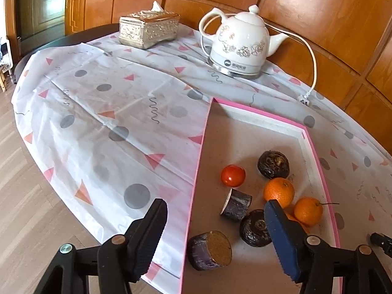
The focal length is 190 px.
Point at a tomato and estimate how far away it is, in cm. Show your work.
Location: (232, 175)
Edges: (221, 172), (244, 180)
Size in pixels = √((244 − 221)² + (180 − 172)²) = 24 px
Actual size ≈ 3.0 cm
Depth = focal length × actual size / size in pixels = 190 × 3.0 / 24 = 23.8 cm
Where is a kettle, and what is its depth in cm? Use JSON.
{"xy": [238, 44], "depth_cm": 40.1}
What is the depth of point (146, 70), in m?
0.375
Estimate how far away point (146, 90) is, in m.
0.332
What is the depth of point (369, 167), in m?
0.391
